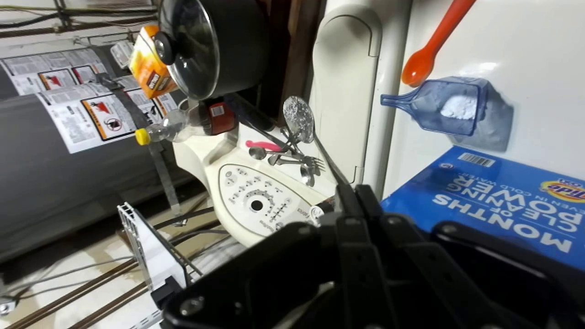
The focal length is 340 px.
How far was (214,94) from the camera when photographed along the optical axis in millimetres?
590

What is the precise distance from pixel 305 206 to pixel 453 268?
640 millimetres

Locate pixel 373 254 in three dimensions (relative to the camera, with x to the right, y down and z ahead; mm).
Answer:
(23, 26, 100)

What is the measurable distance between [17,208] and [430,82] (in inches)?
43.74

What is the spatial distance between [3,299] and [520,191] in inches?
50.06

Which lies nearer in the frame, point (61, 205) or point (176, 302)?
point (176, 302)

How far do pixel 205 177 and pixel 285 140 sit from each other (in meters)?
0.296

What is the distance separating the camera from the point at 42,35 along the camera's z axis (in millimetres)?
1613

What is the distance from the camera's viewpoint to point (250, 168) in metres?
0.842

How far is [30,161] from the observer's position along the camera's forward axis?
938 millimetres

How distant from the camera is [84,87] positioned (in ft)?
3.613

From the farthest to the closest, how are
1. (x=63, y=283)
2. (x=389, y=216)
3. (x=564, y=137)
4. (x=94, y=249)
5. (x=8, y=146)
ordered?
(x=94, y=249) > (x=63, y=283) > (x=8, y=146) > (x=564, y=137) > (x=389, y=216)

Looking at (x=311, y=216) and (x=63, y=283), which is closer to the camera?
(x=311, y=216)

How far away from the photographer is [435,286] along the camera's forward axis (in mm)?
86

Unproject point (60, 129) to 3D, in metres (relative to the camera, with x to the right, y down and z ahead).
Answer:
(-0.678, -0.108, 0.971)

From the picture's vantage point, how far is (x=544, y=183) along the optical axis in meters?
0.387

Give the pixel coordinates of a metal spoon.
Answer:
(299, 118)

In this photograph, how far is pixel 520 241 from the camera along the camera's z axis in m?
0.296
